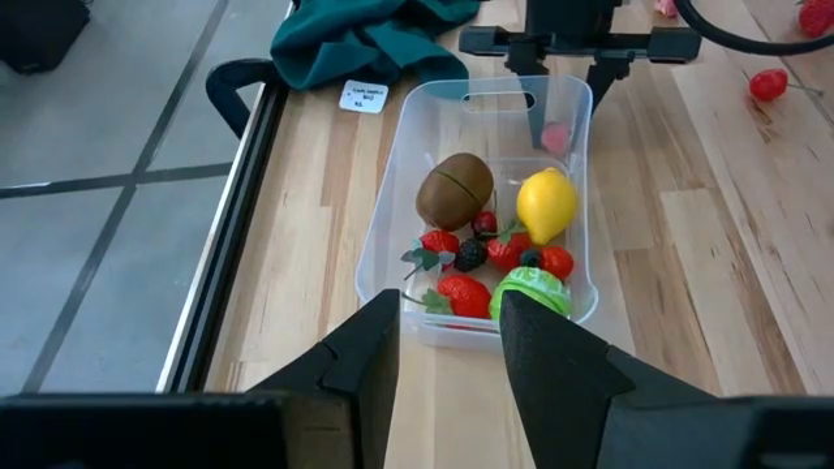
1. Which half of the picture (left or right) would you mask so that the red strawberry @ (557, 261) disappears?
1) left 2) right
2
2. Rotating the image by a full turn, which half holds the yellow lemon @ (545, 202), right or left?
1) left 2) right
2
